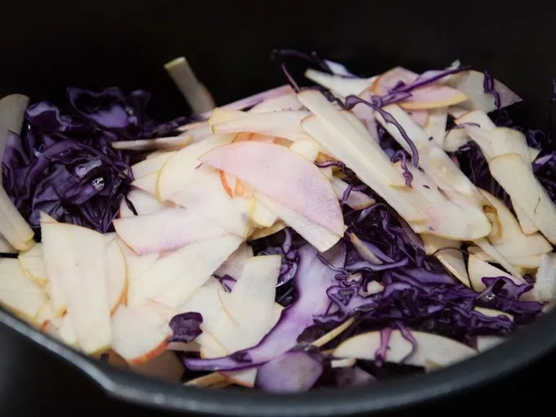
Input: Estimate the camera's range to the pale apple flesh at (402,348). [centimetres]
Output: 32 centimetres
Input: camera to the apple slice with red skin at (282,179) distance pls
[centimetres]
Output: 36 centimetres
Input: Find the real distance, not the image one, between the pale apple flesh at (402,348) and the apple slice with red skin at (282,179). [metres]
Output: 0.09 metres
